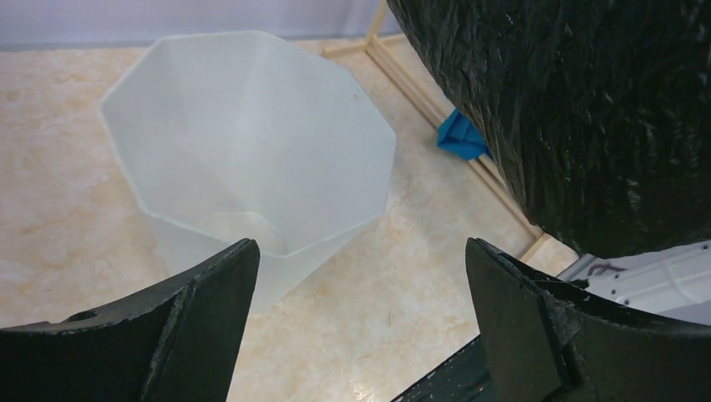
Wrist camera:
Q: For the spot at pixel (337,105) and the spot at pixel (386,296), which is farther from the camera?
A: The spot at pixel (386,296)
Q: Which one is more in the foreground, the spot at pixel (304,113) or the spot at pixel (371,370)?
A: The spot at pixel (304,113)
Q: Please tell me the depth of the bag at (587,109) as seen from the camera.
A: 4.1 inches
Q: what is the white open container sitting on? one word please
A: table
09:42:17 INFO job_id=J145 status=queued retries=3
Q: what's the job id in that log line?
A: it's J145
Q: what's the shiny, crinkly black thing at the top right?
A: it looks like a black plastic bag.
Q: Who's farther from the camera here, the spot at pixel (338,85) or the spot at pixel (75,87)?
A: The spot at pixel (75,87)
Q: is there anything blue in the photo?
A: yes, there is
